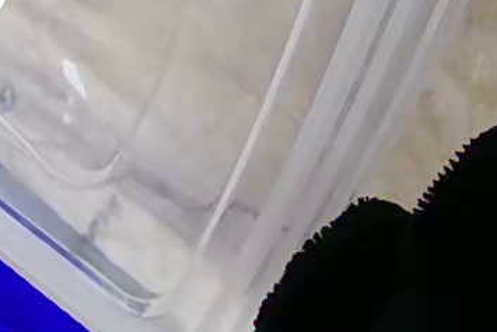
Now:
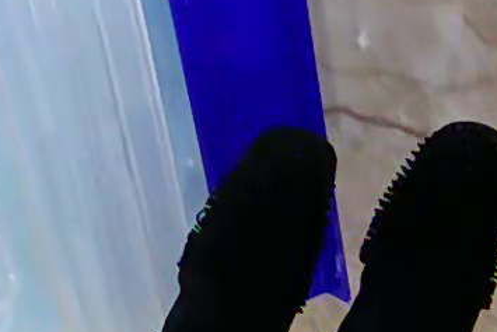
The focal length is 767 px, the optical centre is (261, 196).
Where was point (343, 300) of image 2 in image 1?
out of view
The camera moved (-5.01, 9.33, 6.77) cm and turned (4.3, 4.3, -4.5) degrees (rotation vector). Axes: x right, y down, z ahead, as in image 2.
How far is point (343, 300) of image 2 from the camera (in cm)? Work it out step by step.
In image 1: out of view, so can't triangulate
Depth by eye ≈ 19.7 cm
